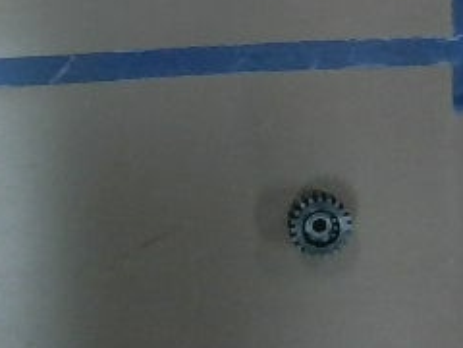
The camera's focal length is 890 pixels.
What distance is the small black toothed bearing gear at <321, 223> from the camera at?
About 12.4 inches
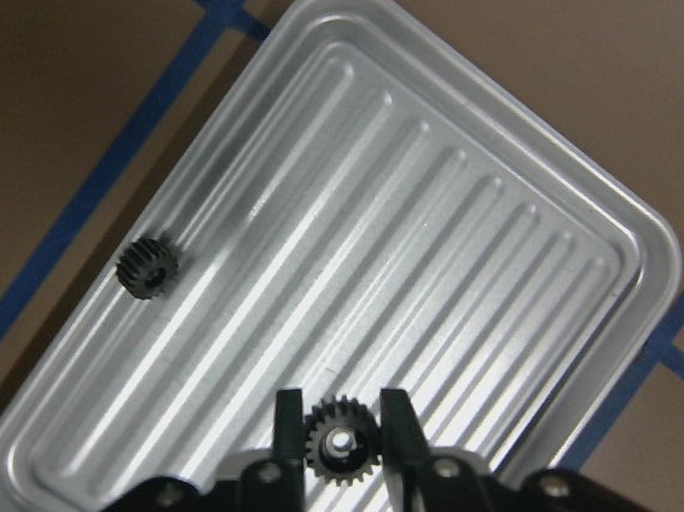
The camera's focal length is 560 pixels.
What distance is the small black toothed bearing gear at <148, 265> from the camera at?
About 8.4 inches
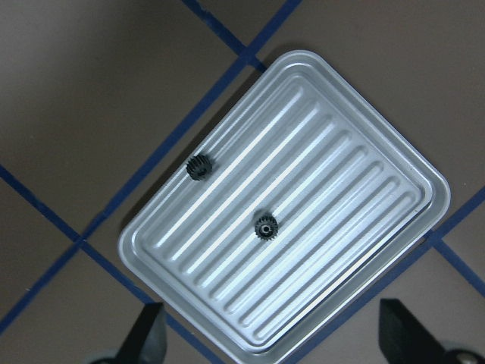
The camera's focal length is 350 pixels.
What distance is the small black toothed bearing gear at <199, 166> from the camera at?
About 12.0 inches
